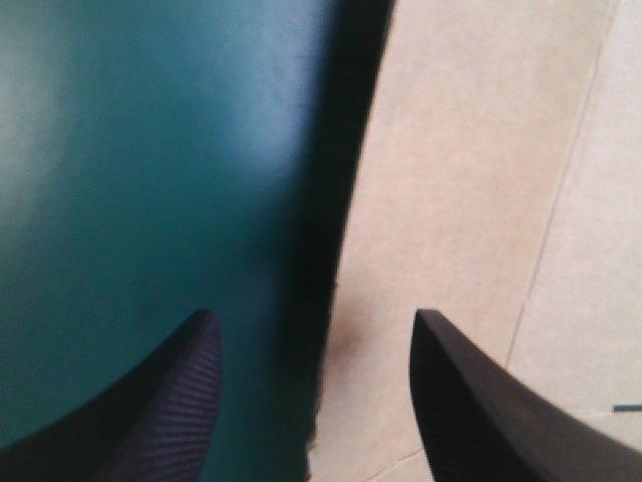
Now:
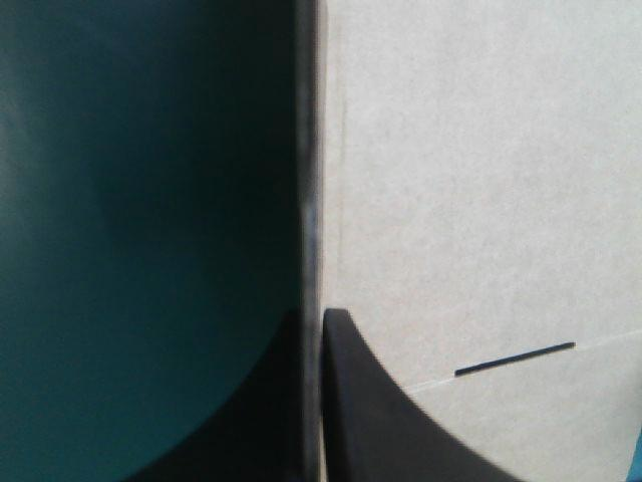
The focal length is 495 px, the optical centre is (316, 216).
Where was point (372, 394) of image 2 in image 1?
on the gripper
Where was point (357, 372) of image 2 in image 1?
on the gripper
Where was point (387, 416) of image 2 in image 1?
on the gripper
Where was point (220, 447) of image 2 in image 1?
on the gripper
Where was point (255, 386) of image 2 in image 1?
on the gripper
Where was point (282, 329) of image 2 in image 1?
on the gripper
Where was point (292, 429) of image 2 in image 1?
on the gripper
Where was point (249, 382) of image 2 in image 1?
on the gripper
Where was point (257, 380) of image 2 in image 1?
on the gripper
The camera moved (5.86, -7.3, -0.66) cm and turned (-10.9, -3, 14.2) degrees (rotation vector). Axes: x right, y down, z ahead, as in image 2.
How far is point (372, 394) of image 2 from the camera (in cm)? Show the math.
In image 1: it moves with the camera, so can't triangulate
Depth ≈ 8.1 cm
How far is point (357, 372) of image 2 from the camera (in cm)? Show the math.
In image 1: it moves with the camera, so can't triangulate
Depth ≈ 8.8 cm
